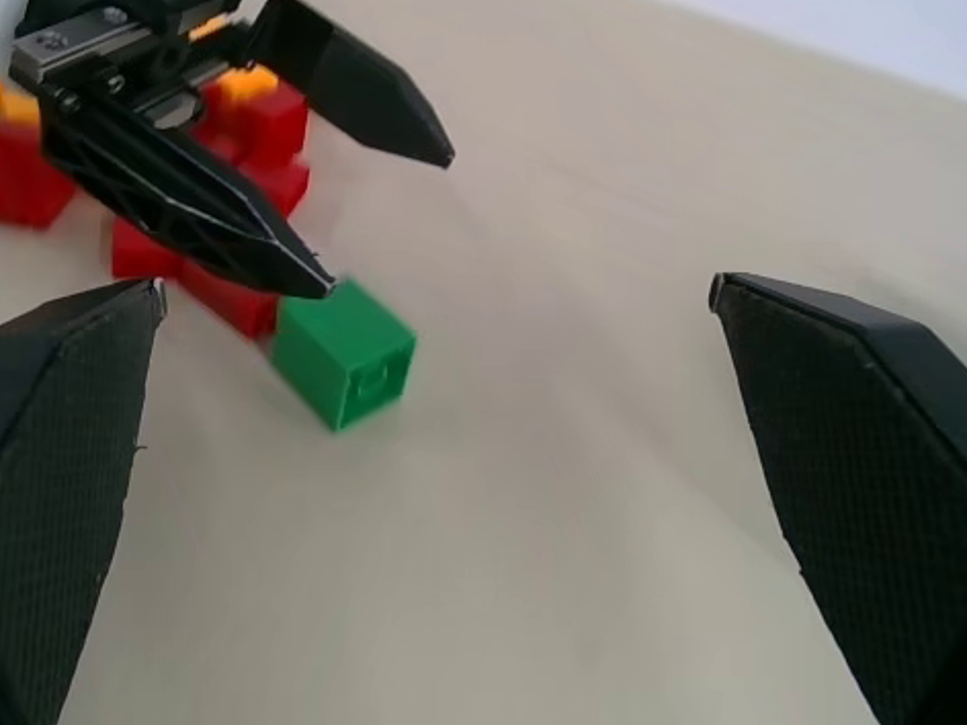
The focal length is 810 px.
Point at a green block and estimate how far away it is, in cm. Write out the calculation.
Pixel: (341, 347)
Edge pixels: (298, 391), (382, 307)
Size in the image = sqrt((382 - 298)^2 + (391 - 307)^2) = 119 px
True size: about 4.0 cm
Depth = focal length * true size / size in the image = 810 * 4.0 / 119 = 27.2 cm
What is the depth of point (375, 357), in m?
0.26
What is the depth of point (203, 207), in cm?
18.9
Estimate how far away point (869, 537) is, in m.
0.07
